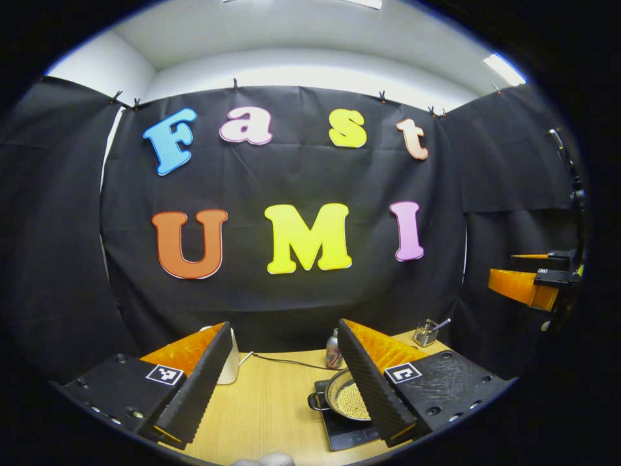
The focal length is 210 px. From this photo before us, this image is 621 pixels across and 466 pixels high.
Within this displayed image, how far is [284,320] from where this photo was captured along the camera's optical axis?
745 millimetres

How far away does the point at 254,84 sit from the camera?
0.685 metres

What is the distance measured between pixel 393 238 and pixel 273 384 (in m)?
0.783

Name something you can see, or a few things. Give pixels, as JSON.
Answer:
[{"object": "dark induction cooktop", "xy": [344, 432]}]

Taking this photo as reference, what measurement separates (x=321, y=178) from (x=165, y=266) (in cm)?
71.0

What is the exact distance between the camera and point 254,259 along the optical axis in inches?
28.17

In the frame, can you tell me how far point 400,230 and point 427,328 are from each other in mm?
474

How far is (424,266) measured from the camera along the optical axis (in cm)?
87.6

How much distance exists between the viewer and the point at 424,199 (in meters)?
0.857

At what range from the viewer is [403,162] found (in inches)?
33.26

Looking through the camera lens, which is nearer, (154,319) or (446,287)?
(154,319)

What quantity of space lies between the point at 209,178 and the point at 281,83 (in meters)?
0.617

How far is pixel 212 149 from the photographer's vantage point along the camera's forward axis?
2.144 ft

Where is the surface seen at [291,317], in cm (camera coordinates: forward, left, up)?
(75.2, 6.8, -37.8)

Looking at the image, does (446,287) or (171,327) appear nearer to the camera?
(171,327)

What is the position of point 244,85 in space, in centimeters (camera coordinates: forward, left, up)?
(67.4, 26.8, 76.6)

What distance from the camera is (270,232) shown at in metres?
0.727
